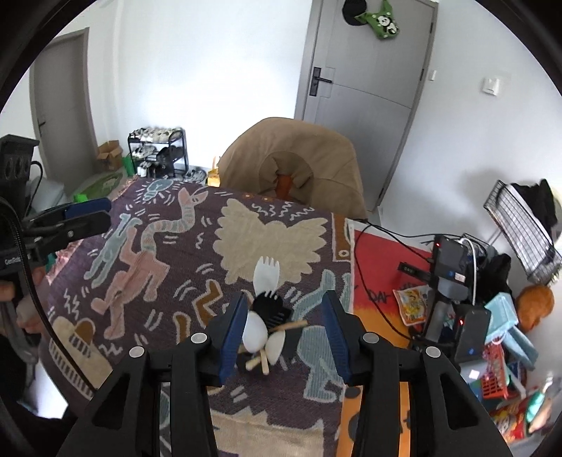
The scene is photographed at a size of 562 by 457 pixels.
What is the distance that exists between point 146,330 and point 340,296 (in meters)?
0.338

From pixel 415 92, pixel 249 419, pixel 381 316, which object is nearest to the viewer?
pixel 249 419

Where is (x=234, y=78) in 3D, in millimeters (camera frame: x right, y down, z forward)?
(-370, -1215, 1244)

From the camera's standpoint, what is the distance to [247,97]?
1.348m

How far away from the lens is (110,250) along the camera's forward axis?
369mm

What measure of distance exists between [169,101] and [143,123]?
436mm

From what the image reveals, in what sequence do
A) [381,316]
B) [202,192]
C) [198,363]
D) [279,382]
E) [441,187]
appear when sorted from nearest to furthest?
[198,363] < [279,382] < [381,316] < [202,192] < [441,187]

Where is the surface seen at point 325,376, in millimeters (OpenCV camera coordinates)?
(59, 196, 269)

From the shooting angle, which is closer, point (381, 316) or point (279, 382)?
point (279, 382)

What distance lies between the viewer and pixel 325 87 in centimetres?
118.6

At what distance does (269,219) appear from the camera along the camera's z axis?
0.495 meters

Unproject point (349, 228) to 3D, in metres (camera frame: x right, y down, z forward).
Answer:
(0.157, -0.032, 0.507)

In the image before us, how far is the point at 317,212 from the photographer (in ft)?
1.767

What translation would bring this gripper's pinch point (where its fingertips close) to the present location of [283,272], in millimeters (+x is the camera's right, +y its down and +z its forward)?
(-3, 20, 268)

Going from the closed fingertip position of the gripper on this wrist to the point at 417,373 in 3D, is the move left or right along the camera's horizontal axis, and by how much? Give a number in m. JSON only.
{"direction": "right", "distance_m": 0.051}

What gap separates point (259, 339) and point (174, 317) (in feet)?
0.671

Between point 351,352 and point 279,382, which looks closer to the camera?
point 351,352

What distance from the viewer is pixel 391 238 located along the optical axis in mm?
513

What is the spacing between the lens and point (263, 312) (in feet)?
0.692

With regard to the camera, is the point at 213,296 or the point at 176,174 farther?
the point at 176,174

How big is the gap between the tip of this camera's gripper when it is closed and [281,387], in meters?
0.209

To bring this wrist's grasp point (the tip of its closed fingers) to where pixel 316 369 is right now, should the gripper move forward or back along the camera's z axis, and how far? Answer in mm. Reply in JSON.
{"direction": "forward", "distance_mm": 147}

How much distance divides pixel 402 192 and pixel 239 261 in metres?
1.295

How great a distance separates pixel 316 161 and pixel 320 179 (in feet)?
0.194

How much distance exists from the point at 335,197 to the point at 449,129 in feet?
2.611

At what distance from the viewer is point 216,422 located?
8.03 inches

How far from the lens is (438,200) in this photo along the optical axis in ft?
2.661
